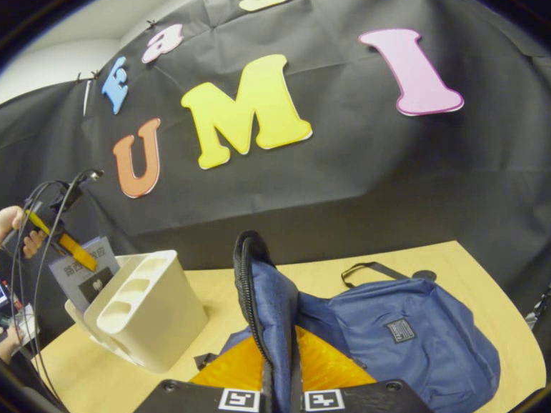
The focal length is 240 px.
Q: How far is pixel [280, 116] from where the picture was taken? [m]
A: 0.536 meters
Q: If I'm looking through this camera, how far away is pixel [226, 159]? [m]
A: 0.622 meters
Q: What distance separates pixel [132, 314] from pixel [200, 339]? [m]
A: 0.165 meters
Q: How far is pixel [156, 125] to pixel [226, 383]? [m]
A: 0.854 meters
Q: Based on this photo, what's the distance between pixel [134, 174] and pixel [280, 116]? [m]
A: 0.619 meters
Q: Quick one: pixel [132, 314] or pixel [134, 174], which is farther out from the camera?
A: Pixel [134, 174]
Q: Less than 0.44 meters from the camera: is that where pixel [156, 125] is? Write 1 for yes and 0 for no.
A: 0
